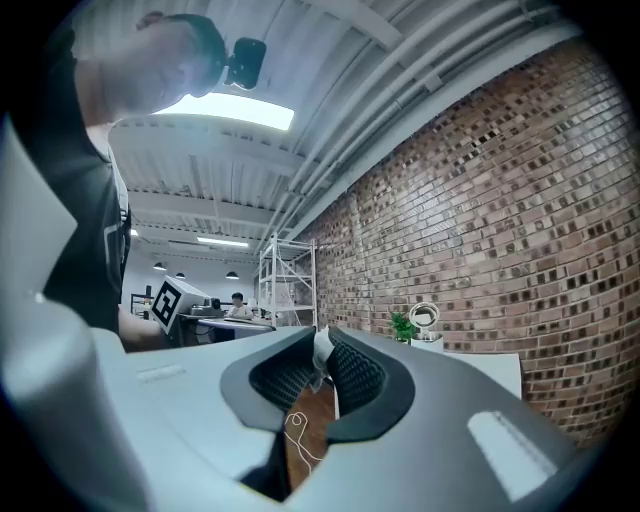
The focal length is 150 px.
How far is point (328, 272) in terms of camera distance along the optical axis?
1.92 m

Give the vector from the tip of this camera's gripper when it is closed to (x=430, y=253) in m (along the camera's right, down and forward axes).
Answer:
(0.701, -0.061, 0.742)

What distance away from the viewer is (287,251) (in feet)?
7.70

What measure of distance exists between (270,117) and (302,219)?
2182 mm

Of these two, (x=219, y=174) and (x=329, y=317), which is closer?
(x=329, y=317)

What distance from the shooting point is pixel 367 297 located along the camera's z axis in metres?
1.29

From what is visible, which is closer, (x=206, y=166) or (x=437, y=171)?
(x=437, y=171)

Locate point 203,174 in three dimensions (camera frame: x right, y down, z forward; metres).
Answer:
(-2.079, -1.409, 2.062)

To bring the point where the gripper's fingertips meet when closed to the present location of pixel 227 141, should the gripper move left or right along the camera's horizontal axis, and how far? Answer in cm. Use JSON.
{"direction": "left", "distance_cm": 117.6}

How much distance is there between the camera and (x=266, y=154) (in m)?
1.68

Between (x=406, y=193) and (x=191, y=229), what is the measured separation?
19.267 ft

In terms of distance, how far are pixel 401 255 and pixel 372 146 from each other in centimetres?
122.4

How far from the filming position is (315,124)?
145.4 centimetres

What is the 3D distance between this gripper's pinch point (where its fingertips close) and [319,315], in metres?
2.04

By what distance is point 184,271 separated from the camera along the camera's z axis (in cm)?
441.0

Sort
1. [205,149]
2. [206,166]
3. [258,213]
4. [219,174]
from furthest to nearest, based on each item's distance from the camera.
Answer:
[258,213]
[219,174]
[206,166]
[205,149]

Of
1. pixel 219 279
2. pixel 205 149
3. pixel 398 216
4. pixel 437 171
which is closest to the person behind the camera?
pixel 437 171

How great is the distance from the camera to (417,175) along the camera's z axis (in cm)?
94.6

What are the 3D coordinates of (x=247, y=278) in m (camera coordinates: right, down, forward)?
(-2.826, 0.898, 5.346)

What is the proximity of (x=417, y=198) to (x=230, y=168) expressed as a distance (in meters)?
2.63

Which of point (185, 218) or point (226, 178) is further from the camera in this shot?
point (185, 218)

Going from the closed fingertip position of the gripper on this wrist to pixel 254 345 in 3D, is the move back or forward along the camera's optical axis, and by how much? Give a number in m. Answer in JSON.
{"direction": "back", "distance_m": 0.037}

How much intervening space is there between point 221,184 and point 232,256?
3267mm

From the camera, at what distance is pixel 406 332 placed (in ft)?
2.61

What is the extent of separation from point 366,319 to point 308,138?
85.96 inches

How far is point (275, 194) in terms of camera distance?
9.242 ft

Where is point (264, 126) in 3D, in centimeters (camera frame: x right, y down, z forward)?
(-69.5, -154.9, 143.4)
